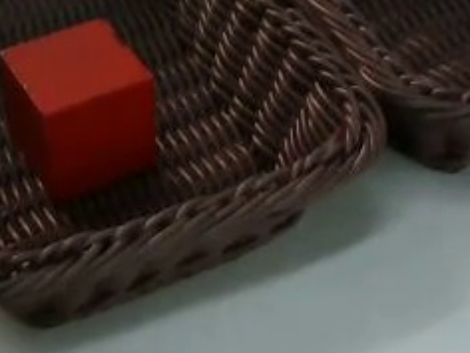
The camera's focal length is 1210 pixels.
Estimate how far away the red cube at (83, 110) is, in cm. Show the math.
True size ≈ 6.8 cm
Endpoints: (58, 33), (107, 185)
Size in pixels = √((107 − 58)² + (185 − 33)²) = 160 px
Distance = focal length × true size ÷ size in pixels = 1210 × 6.8 ÷ 160 = 51.4 cm
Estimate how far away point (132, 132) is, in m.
0.511
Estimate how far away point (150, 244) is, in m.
0.441
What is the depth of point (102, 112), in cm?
49.6
